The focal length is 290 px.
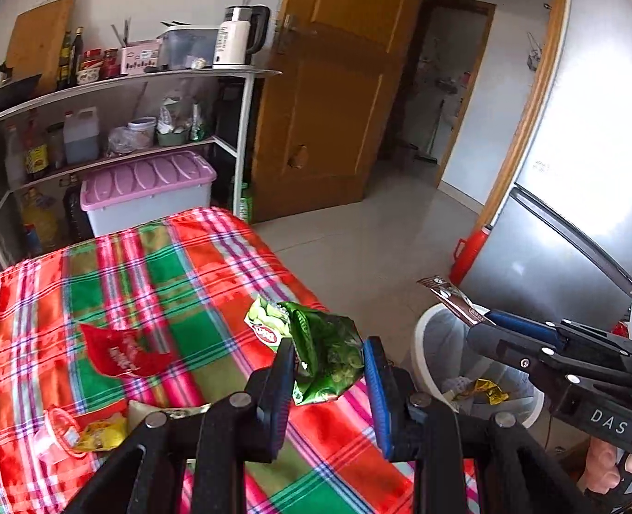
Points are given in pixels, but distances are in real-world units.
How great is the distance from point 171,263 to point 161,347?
0.393 ft

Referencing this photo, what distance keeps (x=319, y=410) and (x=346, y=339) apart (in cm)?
12.0

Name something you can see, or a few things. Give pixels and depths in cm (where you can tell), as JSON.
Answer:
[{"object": "wooden door", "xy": [332, 106], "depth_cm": 121.1}, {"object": "red wrapper", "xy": [119, 353], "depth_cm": 19.1}, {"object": "red container", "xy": [469, 254]}, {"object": "crumpled green snack bag", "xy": [324, 351], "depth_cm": 12.1}, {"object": "clear cup", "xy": [56, 430]}, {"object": "silver fridge", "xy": [587, 161]}]

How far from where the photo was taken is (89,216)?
28.73 inches

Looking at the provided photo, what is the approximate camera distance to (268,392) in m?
0.081

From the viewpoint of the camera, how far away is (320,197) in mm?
1532

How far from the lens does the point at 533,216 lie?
0.578 meters

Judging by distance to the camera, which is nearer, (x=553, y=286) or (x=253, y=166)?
(x=553, y=286)

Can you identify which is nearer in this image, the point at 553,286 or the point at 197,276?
the point at 197,276

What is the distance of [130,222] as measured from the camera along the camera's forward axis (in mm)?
854

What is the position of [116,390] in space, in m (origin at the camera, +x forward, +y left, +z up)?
(0.180, 0.172, -0.110)

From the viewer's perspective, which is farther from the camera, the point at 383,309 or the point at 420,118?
the point at 420,118

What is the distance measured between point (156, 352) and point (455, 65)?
3886 mm

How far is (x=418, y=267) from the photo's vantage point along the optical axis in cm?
135.5

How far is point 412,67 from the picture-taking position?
7.923 feet

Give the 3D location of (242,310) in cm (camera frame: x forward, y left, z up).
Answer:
(28.1, 7.5, -5.4)

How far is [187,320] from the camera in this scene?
25.6 centimetres

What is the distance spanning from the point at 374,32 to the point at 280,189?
92.3 centimetres
